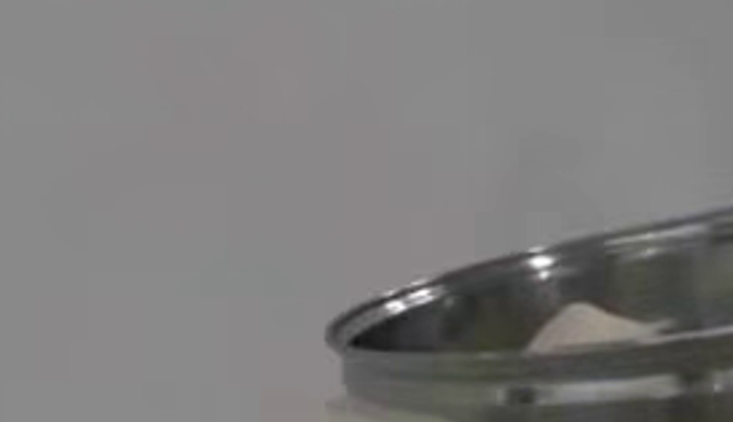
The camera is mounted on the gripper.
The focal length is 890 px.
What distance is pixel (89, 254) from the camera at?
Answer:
64.2cm
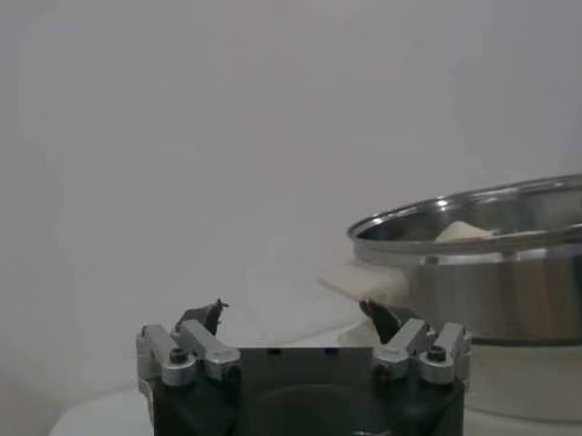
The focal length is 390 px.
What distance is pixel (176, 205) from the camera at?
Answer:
64.7cm
